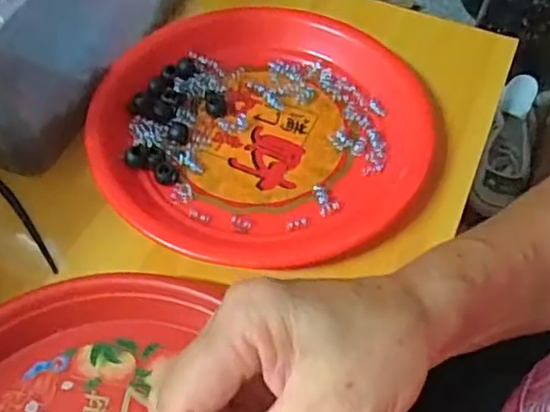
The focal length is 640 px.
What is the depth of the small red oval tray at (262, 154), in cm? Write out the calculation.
Opposite edges: (84, 138), (442, 138)
Actual span ≈ 24.6 cm
Apparent span = 442 − 84 = 358 px
Distance from the camera = focal length × actual span ÷ apparent span = 640 × 24.6 ÷ 358 = 44.0 cm
